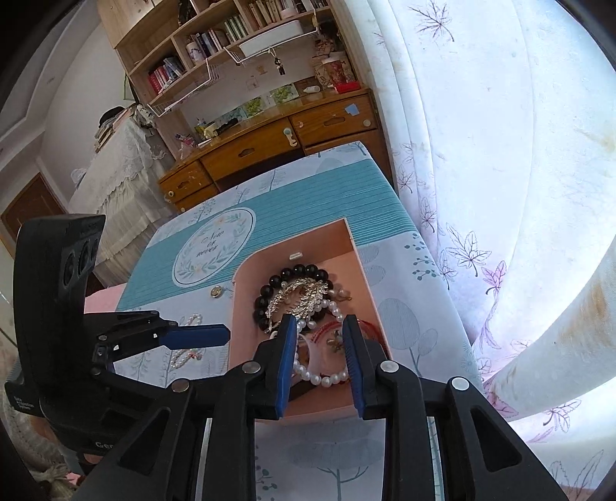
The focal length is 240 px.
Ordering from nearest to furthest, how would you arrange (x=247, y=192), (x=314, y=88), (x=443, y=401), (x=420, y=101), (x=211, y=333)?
(x=443, y=401) → (x=211, y=333) → (x=420, y=101) → (x=247, y=192) → (x=314, y=88)

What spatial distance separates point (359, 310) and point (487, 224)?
23.5cm

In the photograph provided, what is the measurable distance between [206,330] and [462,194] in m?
0.360

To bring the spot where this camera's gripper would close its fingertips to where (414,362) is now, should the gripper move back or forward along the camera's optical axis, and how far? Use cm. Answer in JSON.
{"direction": "forward", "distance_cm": 4.0}

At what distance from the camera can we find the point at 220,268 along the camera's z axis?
1.161ft

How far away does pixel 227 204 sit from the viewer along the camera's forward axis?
519 millimetres

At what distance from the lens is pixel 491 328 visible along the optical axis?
0.749 feet

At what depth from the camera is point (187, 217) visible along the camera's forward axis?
0.580 m

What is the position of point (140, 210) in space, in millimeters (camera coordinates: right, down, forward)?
(-1053, -320, 1080)

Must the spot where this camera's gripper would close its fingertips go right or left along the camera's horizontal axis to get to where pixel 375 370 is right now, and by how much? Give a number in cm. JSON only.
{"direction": "right", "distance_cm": 2.0}

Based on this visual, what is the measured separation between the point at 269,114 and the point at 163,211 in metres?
0.855

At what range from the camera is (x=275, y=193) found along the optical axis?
457 millimetres

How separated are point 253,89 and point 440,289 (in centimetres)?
156.7

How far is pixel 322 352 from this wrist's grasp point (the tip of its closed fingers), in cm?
8.2

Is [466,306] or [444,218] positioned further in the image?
[466,306]

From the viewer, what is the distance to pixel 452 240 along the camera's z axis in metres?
0.377

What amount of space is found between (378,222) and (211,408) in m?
0.280

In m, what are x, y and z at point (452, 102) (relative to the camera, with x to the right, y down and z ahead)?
(0.164, -0.197, 0.200)

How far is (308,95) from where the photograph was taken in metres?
1.087

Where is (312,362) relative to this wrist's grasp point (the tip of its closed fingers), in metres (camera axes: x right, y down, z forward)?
(-0.006, 0.041, 0.048)

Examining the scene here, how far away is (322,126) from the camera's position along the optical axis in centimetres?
86.3

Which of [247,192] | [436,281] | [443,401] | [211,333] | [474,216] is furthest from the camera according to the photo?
[247,192]

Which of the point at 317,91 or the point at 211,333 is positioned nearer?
the point at 211,333

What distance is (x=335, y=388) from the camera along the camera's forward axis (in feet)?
0.584

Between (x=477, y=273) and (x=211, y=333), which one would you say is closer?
(x=211, y=333)

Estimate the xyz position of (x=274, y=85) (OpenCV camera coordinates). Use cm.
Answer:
(-27.2, -111.1, 113.4)

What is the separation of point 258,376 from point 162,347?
0.312 meters
